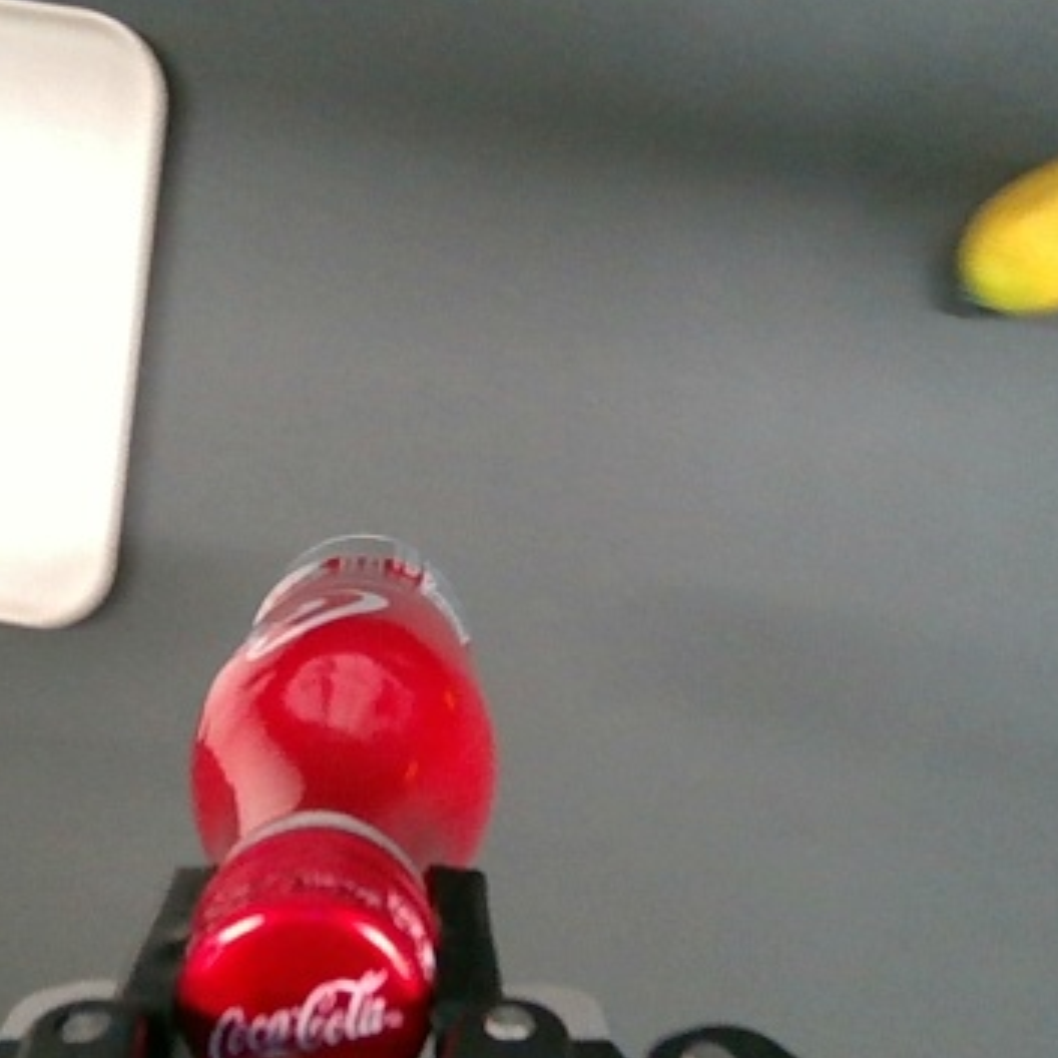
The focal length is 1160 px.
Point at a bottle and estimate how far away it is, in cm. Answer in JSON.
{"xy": [347, 746], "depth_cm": 17.0}
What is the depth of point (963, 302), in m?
0.510
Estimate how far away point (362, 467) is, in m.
0.522
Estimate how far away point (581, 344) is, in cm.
51.3
